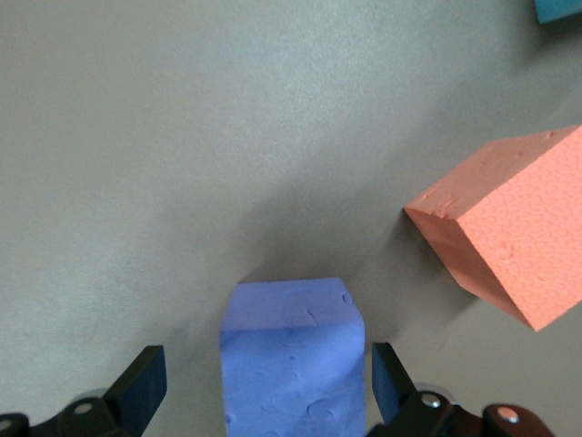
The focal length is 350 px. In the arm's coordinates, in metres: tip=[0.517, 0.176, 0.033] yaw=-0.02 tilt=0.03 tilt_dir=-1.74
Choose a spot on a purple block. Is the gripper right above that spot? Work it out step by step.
Purple block: at (293, 360)
Spot straight below the gripper: (269, 348)
Error right in the picture ≈ 0.011 m
Error up in the picture ≈ 0.004 m
Picture right, in the arm's axes = (cos(yaw), sin(yaw)) = (cos(-0.02), sin(-0.02)) = (1.000, -0.020)
Picture up, in the arm's axes = (-sin(yaw), cos(yaw)) = (0.020, 1.000)
Move = error right · picture right + error up · picture up = 0.011 · (1.000, -0.020) + 0.004 · (0.020, 1.000) = (0.011, 0.004) m
Goal = tip + move = (0.517, 0.176) + (0.011, 0.004) = (0.528, 0.180) m
Distance to move = √(0.011² + 0.004²) = 0.012 m
Lined up (within 0.02 m)? 0.012 < 0.02, so yes
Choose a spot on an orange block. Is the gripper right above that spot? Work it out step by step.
Orange block: at (510, 236)
Spot straight below the gripper: (269, 348)
Error right in the picture ≈ 0.097 m
Error up in the picture ≈ 0.056 m
Picture right, in the arm's axes = (cos(yaw), sin(yaw)) = (cos(-0.02), sin(-0.02)) = (1.000, -0.020)
Picture up, in the arm's axes = (-sin(yaw), cos(yaw)) = (0.020, 1.000)
Move = error right · picture right + error up · picture up = 0.097 · (1.000, -0.020) + 0.056 · (0.020, 1.000) = (0.098, 0.054) m
Goal = tip + move = (0.517, 0.176) + (0.098, 0.054) = (0.615, 0.230) m
Distance to move = √(0.098² + 0.054²) = 0.112 m
Lined up (within 0.02 m)? 0.112 ≥ 0.02, so no
